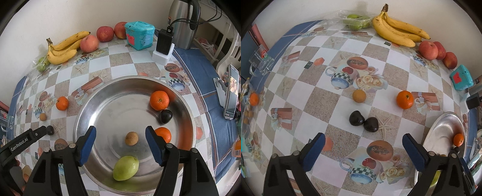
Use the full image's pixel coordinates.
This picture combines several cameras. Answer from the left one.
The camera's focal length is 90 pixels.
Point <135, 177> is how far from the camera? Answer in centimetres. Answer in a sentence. Seen from the camera, point <135, 177> lies at a depth of 13.6 centimetres.
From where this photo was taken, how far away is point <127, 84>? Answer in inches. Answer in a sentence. The camera sees point <127, 84> at a depth of 7.7 inches.
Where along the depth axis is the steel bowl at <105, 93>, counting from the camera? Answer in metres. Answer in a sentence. Relative to the camera, the steel bowl at <105, 93> sits at a depth of 0.193 metres.
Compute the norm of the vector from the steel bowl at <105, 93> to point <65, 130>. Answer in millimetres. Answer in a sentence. The Euclidean distance from the steel bowl at <105, 93> to point <65, 130> measures 137 millimetres.
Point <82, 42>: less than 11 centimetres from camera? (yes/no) no
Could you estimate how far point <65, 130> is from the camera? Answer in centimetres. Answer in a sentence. The camera is separated from point <65, 130> by 19.4 centimetres.
